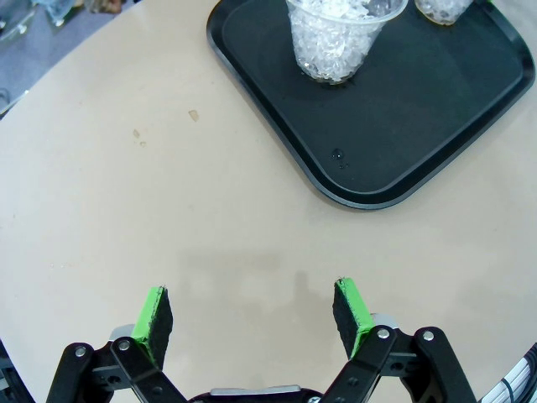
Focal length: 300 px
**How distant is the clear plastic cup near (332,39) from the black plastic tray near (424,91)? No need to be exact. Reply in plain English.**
Close to 5 in.

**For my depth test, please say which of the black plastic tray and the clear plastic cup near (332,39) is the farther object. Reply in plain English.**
The farther one is the black plastic tray.

